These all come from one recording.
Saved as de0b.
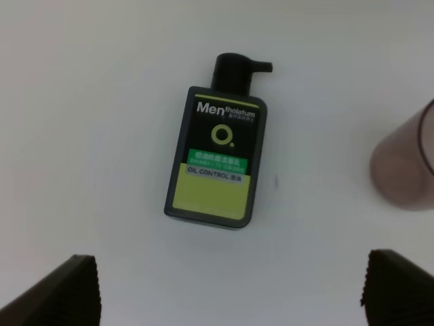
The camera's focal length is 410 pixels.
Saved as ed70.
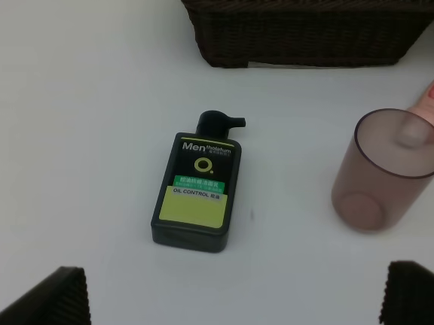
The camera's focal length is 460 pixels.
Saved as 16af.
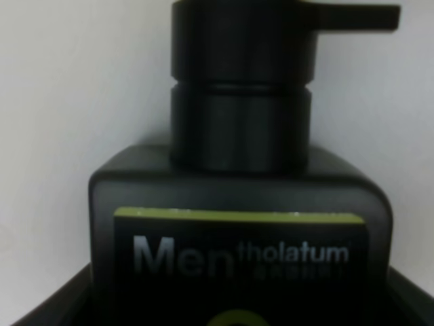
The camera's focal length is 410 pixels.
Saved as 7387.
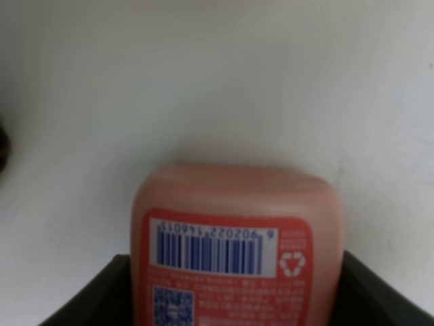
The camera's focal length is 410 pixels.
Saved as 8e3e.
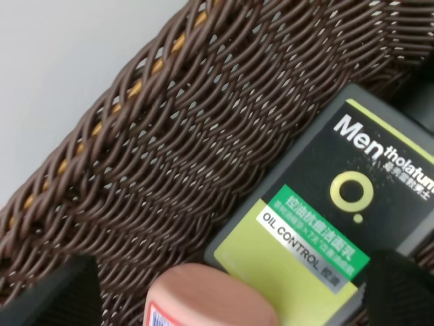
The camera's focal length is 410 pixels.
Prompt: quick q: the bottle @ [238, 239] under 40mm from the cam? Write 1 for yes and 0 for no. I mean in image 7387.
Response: 0

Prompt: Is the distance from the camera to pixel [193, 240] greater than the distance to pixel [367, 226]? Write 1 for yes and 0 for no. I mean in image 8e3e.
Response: 1

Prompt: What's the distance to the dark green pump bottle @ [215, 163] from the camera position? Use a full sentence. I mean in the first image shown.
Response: The image puts the dark green pump bottle @ [215, 163] at a depth of 300mm.

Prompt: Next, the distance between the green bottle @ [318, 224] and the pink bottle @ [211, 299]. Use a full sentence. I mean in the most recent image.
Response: The distance of the green bottle @ [318, 224] from the pink bottle @ [211, 299] is about 51mm.

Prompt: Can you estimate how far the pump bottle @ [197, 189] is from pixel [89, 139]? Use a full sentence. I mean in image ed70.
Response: distance from pixel [89, 139] to the pump bottle @ [197, 189] is roughly 140mm

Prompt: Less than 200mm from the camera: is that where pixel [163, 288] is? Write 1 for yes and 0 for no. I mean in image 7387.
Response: 1

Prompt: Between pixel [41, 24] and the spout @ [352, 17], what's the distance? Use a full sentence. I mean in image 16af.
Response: As the crow flies, pixel [41, 24] to the spout @ [352, 17] is 77mm.

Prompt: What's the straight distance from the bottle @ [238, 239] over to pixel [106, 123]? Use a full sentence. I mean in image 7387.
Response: From the bottle @ [238, 239] to pixel [106, 123] it is 57mm.

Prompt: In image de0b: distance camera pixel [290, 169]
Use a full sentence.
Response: Along the camera's viewing axis, pixel [290, 169] is 339mm out.

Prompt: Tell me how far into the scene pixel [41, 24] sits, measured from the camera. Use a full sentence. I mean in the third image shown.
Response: Measured from the camera, pixel [41, 24] is 108mm away.

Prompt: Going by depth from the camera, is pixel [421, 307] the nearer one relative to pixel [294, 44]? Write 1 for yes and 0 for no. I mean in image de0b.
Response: 1

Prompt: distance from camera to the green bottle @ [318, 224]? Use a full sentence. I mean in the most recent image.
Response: The scene depth at the green bottle @ [318, 224] is 163mm.

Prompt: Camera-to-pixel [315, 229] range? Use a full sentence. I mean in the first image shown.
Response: The camera sees pixel [315, 229] at a depth of 328mm.

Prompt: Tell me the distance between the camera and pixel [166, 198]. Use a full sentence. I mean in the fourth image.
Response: From the lens, pixel [166, 198] is about 95mm away.

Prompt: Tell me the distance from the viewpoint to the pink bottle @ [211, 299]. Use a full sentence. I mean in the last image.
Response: The camera is separated from the pink bottle @ [211, 299] by 151mm.

